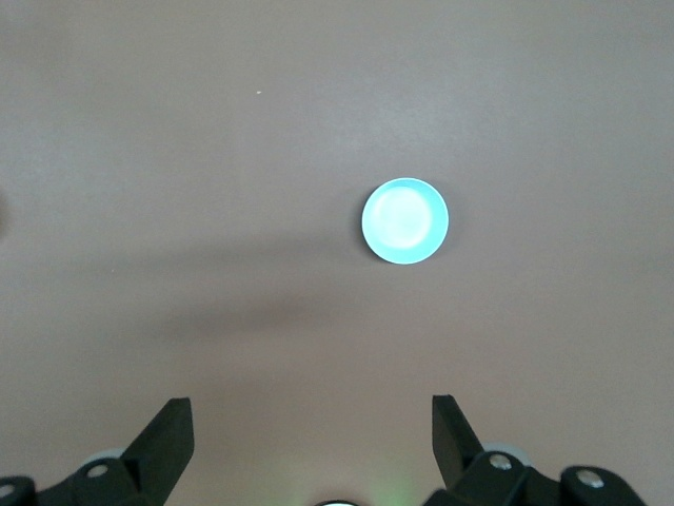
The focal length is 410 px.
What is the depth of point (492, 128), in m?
0.582
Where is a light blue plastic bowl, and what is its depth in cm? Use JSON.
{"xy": [405, 221], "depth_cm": 60.2}
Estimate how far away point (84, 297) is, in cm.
62.4
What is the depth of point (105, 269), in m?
0.616
